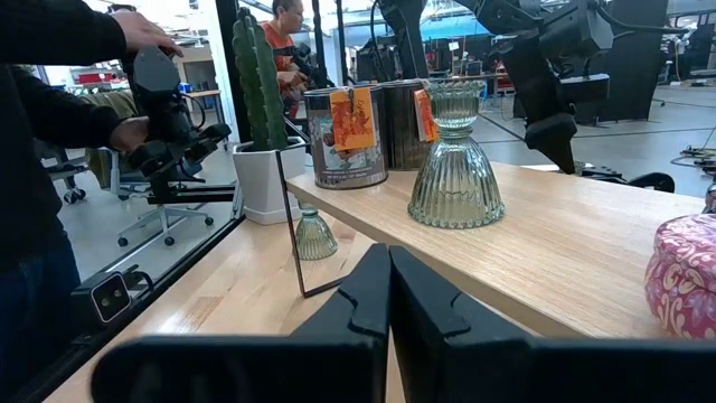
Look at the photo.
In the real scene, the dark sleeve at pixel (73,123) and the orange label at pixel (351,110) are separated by 0.451 m, point to point.
